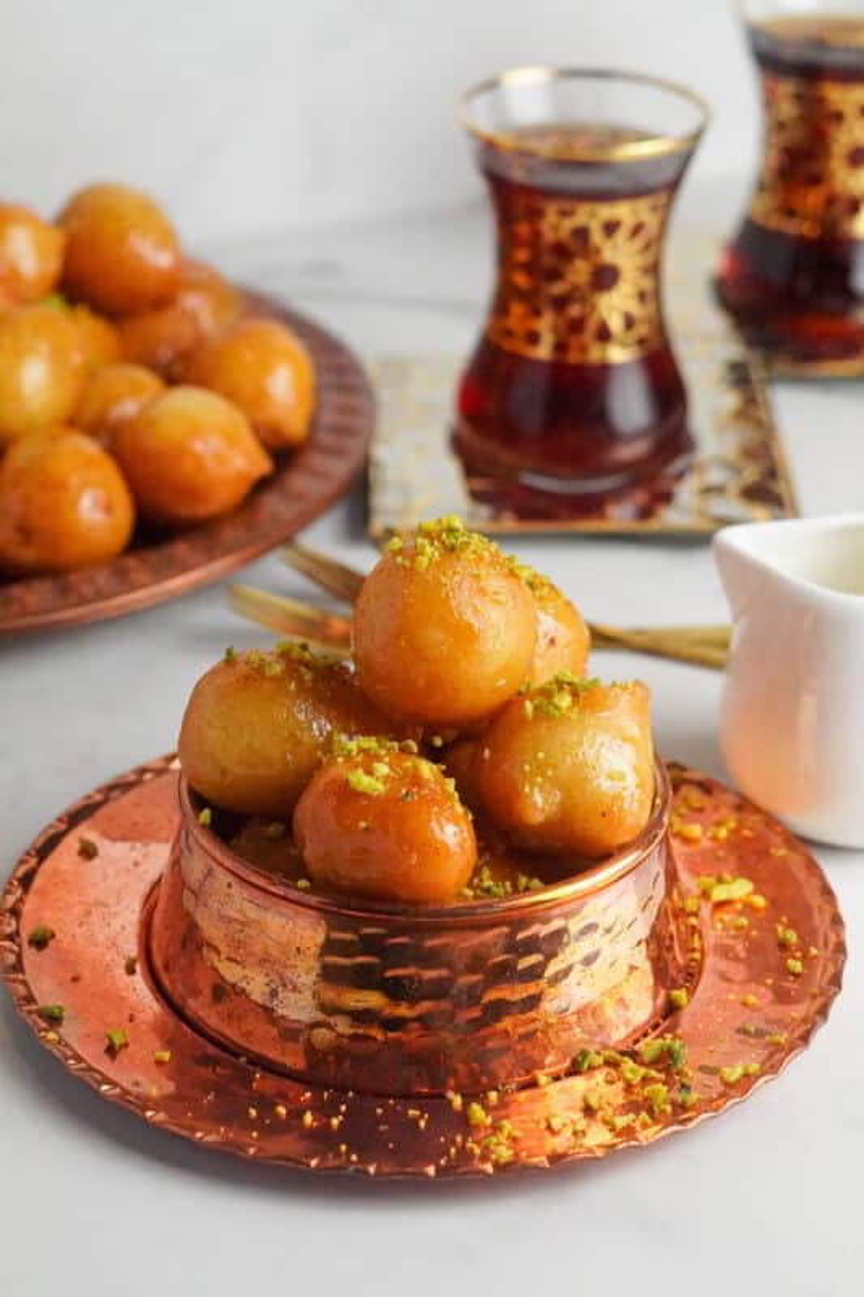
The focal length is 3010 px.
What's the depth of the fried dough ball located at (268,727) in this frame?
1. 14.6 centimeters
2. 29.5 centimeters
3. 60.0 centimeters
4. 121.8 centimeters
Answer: 3.
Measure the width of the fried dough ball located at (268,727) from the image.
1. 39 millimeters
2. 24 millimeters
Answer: 1.
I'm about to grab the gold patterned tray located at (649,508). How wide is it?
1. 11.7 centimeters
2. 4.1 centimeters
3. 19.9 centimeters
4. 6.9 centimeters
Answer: 1.
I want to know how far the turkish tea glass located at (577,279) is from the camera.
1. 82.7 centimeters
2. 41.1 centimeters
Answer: 1.
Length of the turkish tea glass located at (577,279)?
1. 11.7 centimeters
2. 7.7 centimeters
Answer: 1.
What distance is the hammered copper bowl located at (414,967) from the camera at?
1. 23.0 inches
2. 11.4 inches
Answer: 1.
